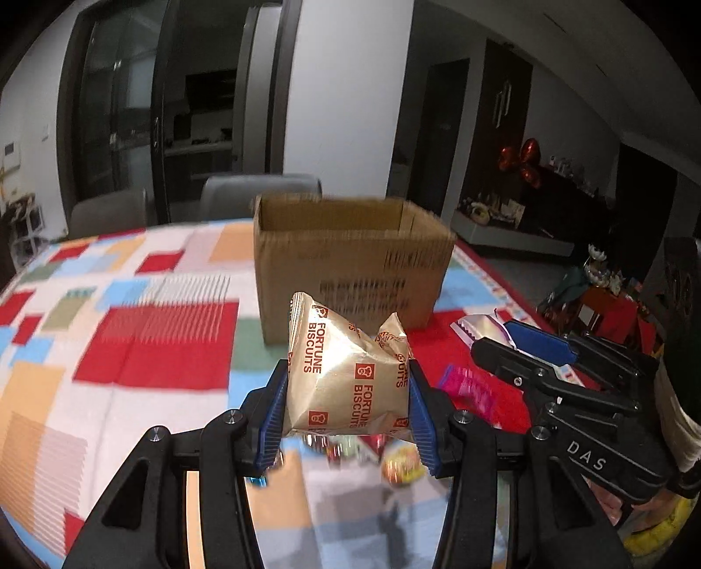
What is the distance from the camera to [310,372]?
100mm

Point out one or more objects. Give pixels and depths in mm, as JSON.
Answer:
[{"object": "patchwork tablecloth", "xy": [145, 333], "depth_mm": 310}, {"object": "pink packet", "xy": [467, 388], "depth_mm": 279}]

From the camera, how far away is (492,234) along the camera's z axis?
2244mm

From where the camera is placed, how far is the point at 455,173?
242.7 centimetres

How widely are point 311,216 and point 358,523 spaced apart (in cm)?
38.6

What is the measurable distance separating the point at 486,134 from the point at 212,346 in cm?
277.3

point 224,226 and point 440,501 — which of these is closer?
point 440,501

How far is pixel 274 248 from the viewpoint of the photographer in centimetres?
25.0

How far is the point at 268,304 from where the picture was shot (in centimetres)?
28.9

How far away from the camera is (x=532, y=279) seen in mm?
2277

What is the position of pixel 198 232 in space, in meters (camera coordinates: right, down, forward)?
(-0.379, -0.166, 0.596)

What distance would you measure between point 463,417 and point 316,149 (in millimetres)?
1455

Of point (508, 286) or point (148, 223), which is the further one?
point (148, 223)

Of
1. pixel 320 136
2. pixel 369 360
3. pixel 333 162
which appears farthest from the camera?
pixel 333 162

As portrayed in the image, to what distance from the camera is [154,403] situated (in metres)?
0.23

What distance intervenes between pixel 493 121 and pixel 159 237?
2753 mm

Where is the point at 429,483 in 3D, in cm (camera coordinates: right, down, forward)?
(7.9, 17.9, 20.6)

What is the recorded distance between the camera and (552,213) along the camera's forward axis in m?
2.47
